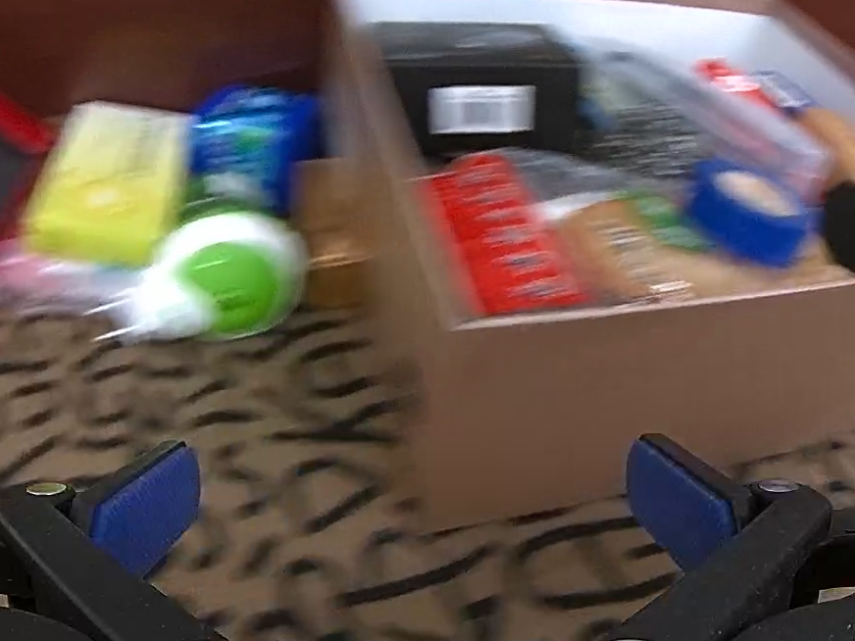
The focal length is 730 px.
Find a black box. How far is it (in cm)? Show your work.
Location: (476, 85)
Opposite edges: (396, 90), (579, 90)
Span in the image = 579 - 396 = 183 px
Physical span ≈ 8.4 cm
Depth = focal length * physical span / span in the image = 730 * 8.4 / 183 = 33.5 cm
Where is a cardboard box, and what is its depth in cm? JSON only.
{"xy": [530, 409], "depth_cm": 21.9}
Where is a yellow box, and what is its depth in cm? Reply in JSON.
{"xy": [111, 187], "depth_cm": 34.0}
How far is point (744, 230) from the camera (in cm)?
27.2
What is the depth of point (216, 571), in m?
0.242
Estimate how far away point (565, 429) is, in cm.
23.2
